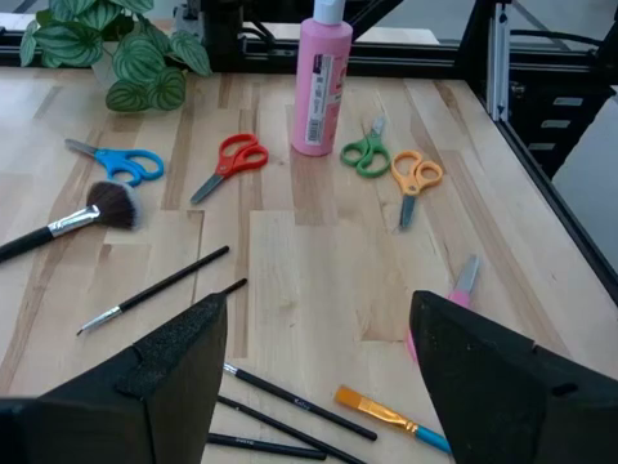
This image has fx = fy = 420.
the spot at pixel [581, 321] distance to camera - 0.361 metres
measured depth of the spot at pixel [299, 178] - 0.452 metres
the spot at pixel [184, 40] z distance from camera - 0.482 metres
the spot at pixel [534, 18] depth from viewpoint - 3.379 metres
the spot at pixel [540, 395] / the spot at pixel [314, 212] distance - 0.360 metres
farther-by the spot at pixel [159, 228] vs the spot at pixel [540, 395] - 0.321 metres
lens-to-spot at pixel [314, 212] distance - 0.419 metres
